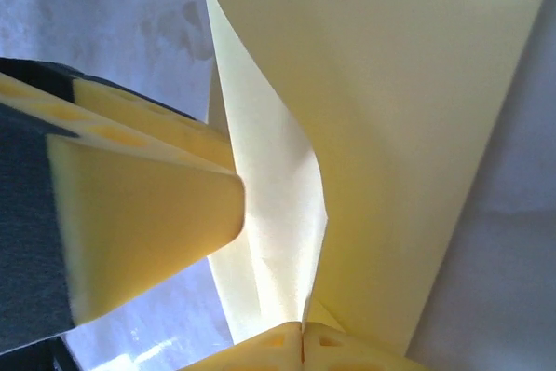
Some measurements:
1. Which way is the paper located at <392, 69> from the gripper, left or right?
right
2. remaining TCP advance to the paper located at <392, 69>, in cm?
1.8 centimetres
3. From the gripper's perspective, how far above or below its aim is the paper located at <392, 69>, in cm?
up by 6.4 centimetres
